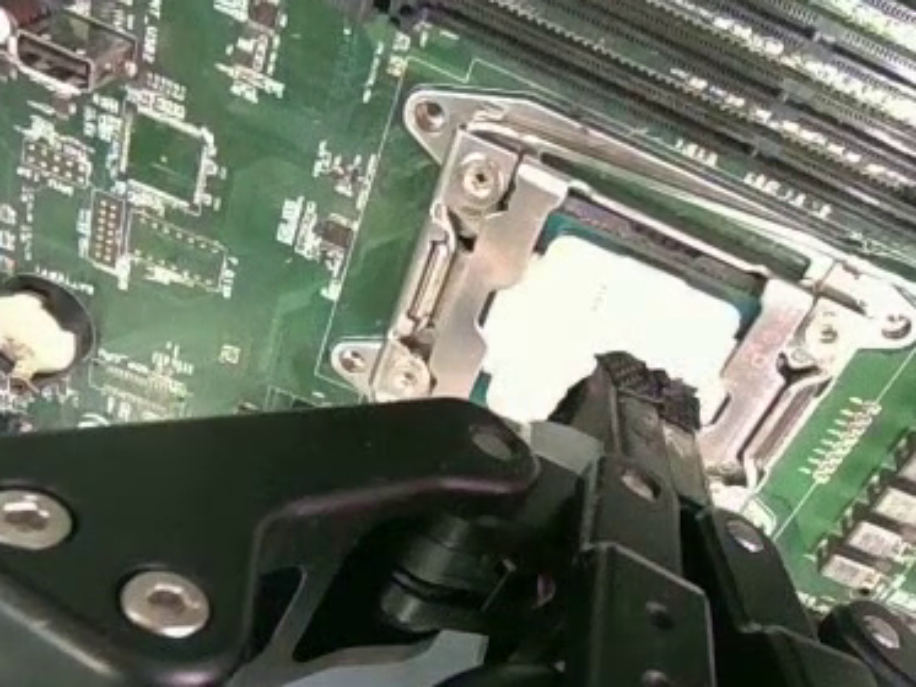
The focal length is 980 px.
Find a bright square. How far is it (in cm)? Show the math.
Pixel: (605, 322)
Opposite edges: (481, 334), (740, 310)
Size in the image = sqrt((740 - 481)^2 + (334 - 310)^2) = 260 px
Actual size: about 4.9 cm
Depth = focal length * actual size / size in the image = 980 * 4.9 / 260 = 18.5 cm
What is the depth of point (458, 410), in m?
0.11
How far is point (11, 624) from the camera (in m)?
0.06
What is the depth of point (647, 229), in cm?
17.5
